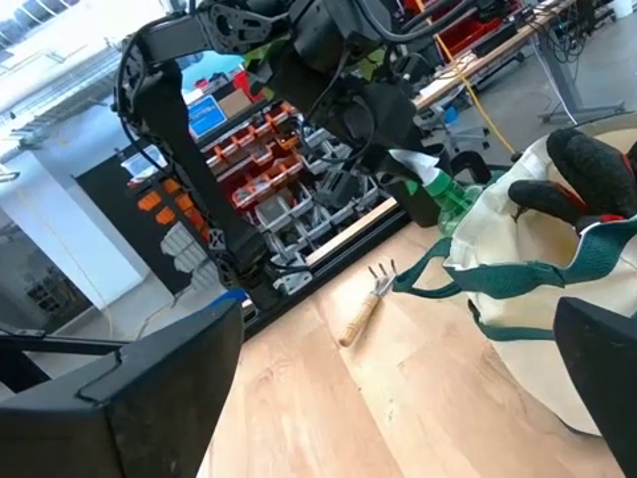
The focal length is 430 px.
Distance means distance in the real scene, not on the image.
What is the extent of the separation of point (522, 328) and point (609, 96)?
342.5 cm

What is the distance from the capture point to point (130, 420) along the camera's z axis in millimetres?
66

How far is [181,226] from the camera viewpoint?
9.018 feet

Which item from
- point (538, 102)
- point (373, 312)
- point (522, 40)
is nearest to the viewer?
point (373, 312)

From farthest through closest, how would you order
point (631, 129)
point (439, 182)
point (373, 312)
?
point (373, 312) > point (439, 182) > point (631, 129)

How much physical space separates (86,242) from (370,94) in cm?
492.2

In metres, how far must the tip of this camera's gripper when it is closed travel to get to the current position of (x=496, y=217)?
0.23

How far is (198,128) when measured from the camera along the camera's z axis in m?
2.21

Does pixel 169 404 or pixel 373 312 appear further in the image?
pixel 373 312

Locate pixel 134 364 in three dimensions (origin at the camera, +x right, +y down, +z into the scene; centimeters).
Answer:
(-3.0, 2.0, 7.2)

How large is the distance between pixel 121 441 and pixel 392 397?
38.2 cm

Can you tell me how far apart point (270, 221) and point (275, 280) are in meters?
1.70

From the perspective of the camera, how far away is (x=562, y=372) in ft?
0.72

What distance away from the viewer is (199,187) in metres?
0.65

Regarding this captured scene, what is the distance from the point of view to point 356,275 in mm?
699

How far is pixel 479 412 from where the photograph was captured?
335mm

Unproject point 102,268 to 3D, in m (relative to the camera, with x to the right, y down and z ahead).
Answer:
(-2.276, 0.320, 4.753)

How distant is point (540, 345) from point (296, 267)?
586 millimetres

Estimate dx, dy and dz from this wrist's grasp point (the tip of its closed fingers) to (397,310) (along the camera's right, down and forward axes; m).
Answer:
(0.081, 0.071, 0.433)

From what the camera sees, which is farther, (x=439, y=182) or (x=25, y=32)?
(x=25, y=32)

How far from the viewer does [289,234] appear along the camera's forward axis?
8.050 ft

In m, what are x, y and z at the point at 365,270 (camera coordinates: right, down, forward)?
(0.078, 0.051, 0.697)

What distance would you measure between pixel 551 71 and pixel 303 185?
1.93m

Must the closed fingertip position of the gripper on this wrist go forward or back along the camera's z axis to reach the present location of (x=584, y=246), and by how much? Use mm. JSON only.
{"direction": "forward", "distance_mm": 91}

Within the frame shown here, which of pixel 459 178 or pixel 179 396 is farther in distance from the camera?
pixel 459 178

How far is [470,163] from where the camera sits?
738mm

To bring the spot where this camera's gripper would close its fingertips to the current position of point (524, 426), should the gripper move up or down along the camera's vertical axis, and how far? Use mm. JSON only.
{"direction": "down", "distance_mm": 118}
